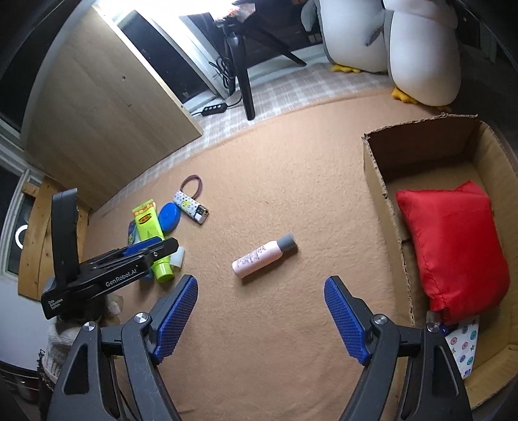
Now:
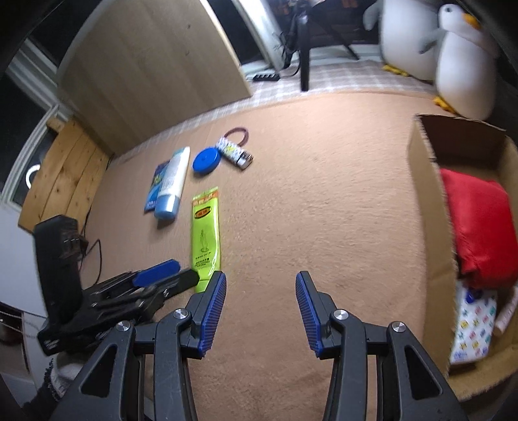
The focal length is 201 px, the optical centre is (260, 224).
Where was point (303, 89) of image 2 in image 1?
[249, 118]
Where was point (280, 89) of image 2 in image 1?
[228, 121]
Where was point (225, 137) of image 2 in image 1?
[181, 188]
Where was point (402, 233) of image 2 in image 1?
[365, 270]
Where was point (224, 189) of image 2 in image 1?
[188, 247]
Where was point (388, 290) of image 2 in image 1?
hidden
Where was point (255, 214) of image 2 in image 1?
[219, 271]
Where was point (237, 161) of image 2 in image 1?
[194, 216]
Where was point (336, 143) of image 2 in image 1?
[286, 179]
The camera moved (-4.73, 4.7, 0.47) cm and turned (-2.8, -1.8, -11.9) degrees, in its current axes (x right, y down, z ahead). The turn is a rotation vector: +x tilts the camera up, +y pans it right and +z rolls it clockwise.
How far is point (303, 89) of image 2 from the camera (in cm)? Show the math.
Same point in image 1: (249, 118)
Lens distortion: too large to triangulate
Depth by eye ≈ 30.4 cm
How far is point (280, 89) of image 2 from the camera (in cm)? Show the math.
Same point in image 1: (228, 121)
Lens distortion: too large to triangulate
Depth by eye ≈ 33.4 cm
